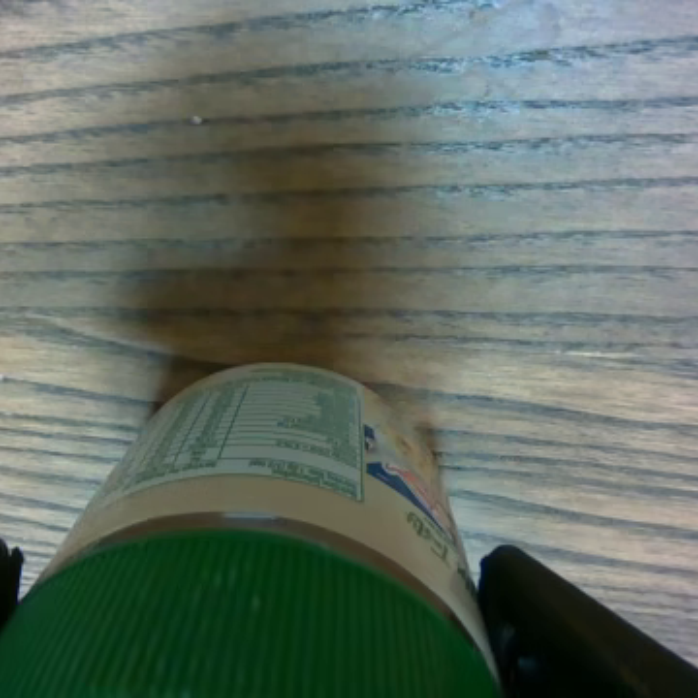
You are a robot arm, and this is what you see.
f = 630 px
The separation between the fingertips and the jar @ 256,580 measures 31 millimetres.
